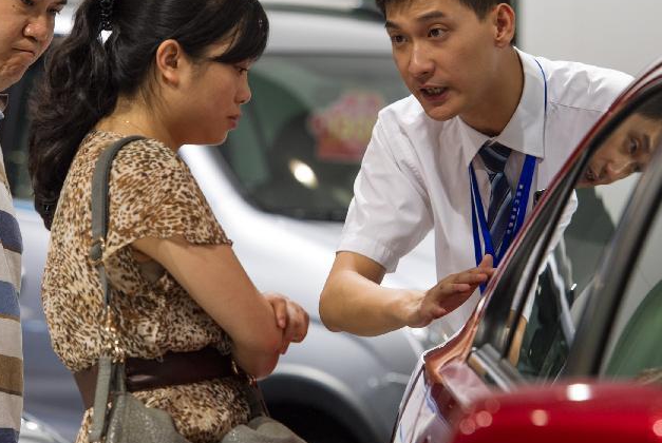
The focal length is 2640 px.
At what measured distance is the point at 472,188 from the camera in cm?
527

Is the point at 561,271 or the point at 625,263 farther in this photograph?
the point at 561,271

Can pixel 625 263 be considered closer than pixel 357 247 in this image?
Yes

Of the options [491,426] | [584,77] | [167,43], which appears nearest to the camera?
[491,426]

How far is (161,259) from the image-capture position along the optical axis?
405cm

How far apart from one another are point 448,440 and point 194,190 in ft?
3.87

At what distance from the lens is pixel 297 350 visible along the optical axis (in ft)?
26.7

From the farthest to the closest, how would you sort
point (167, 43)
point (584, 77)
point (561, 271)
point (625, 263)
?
1. point (584, 77)
2. point (167, 43)
3. point (561, 271)
4. point (625, 263)

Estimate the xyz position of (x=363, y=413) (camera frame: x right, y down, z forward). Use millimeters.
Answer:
(96, 568, 7799)

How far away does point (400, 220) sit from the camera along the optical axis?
18.1 feet

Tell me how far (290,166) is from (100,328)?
17.9 feet

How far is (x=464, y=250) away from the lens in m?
5.41

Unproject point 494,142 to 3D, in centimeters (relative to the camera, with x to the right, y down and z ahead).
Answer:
(33, -16, 528)

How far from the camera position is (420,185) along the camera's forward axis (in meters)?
5.61

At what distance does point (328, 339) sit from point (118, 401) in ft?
13.4

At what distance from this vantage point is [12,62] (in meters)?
4.80

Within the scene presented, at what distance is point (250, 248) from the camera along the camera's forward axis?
28.0 feet

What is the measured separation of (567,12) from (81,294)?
403 cm

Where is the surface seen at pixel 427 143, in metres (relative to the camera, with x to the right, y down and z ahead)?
(0.20, -0.16, 5.49)

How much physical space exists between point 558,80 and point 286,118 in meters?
4.35

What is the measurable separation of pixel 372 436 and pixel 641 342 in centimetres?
493

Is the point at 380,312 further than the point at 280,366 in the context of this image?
No

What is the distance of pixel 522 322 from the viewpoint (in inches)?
149
